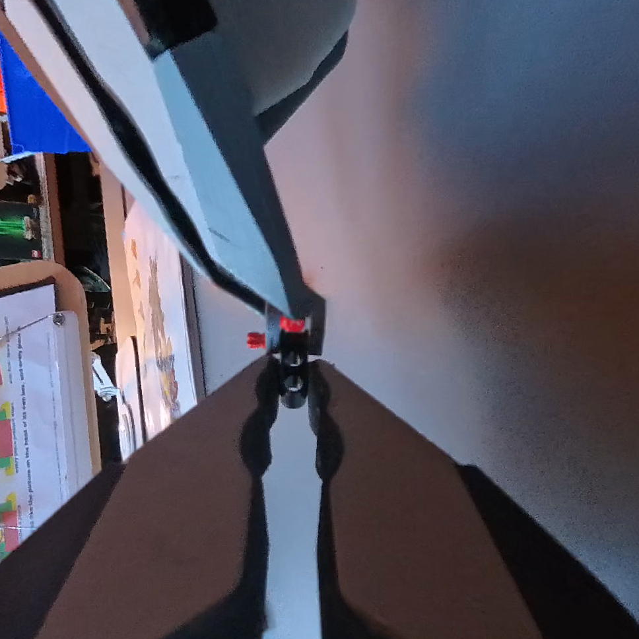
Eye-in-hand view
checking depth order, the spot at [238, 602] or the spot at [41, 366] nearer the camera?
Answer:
the spot at [238, 602]
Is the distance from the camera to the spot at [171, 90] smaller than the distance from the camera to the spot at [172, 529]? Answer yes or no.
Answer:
no
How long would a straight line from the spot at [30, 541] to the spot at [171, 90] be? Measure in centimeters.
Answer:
8.4 cm
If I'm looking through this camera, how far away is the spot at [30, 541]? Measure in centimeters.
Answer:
7.3 cm
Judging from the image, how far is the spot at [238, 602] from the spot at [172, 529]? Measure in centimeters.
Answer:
1.7 cm
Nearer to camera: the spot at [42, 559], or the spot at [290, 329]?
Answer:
the spot at [42, 559]
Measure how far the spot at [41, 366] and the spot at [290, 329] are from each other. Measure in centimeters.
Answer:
43.6 cm
